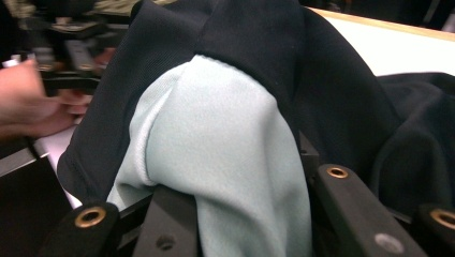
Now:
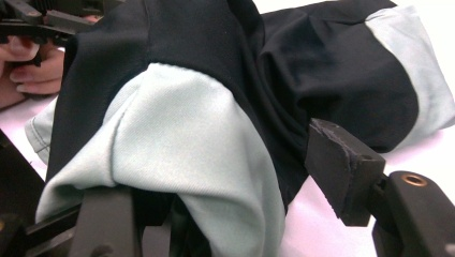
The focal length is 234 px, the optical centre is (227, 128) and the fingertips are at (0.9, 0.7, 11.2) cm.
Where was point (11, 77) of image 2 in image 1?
[68, 111]
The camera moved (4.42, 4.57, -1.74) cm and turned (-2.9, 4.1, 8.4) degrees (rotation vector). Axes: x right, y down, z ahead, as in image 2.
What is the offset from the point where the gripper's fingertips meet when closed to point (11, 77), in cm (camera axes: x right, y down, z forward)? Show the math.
Match in image 1: (68, 111)
Lens distortion: small
With the camera's turn undone = (68, 111) rotated by (2.9, -4.1, -8.4) degrees = (40, 124)
Parallax in y = 124 - 77 = 47 px
Pixels from centre = 124 - 128 = -4 px
Depth = (focal length · move down - pixels from centre · move ahead) / parallax = (234 · 4.57 - (-4) · (-1.74)) / 47 = (1069.38 - 6.96) / 47 = 1062.42 / 47 = 22.6 cm
Right of the camera ≈ -21.0 cm
Down from the camera ≈ -5.0 cm
Offset = (right, down, depth) - fingertips = (-21.0, -5.0, 22.6) - (0.9, 0.7, 11.2) = (-21.9, -5.7, 11.4) cm
Between the fingers? no
